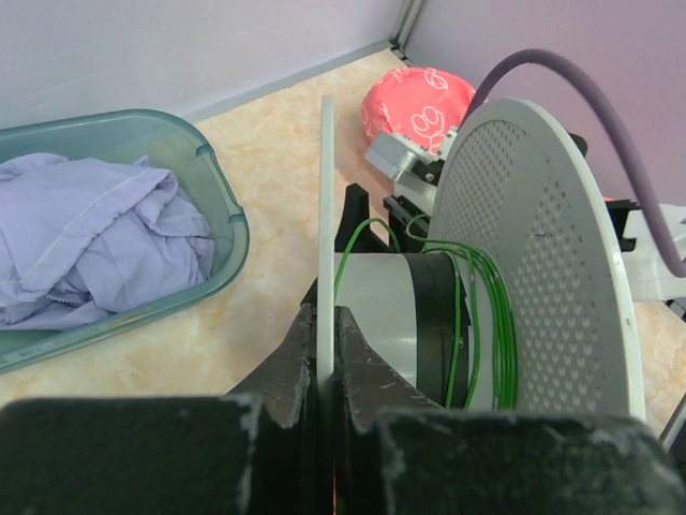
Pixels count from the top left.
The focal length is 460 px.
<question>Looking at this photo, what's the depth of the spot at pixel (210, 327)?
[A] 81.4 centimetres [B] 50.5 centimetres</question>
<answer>[B]</answer>
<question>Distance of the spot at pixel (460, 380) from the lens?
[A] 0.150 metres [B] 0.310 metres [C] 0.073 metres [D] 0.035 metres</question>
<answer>[A]</answer>
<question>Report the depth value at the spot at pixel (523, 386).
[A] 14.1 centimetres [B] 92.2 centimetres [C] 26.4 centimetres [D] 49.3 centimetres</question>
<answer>[A]</answer>
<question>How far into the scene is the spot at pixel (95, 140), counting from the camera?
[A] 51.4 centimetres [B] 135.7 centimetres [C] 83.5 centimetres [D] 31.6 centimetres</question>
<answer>[A]</answer>
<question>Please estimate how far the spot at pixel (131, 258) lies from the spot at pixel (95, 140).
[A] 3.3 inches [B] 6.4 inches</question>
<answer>[B]</answer>
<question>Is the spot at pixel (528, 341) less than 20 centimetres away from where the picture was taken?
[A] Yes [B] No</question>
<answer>[A]</answer>
